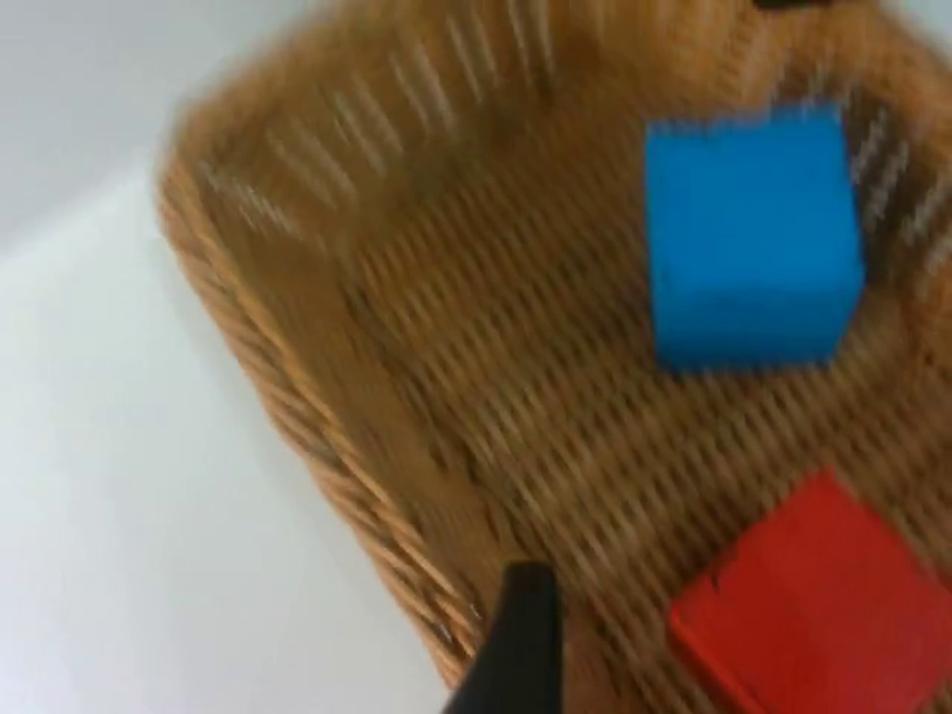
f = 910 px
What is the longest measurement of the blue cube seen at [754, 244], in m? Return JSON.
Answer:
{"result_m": 0.072}
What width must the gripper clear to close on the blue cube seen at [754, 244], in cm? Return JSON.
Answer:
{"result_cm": 5.0}
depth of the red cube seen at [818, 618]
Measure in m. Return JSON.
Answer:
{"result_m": 0.204}
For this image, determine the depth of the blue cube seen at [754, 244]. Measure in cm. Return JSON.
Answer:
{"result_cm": 23.3}
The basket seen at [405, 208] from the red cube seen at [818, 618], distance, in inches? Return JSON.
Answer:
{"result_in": 7.5}
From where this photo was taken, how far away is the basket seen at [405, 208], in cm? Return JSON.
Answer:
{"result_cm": 31.9}
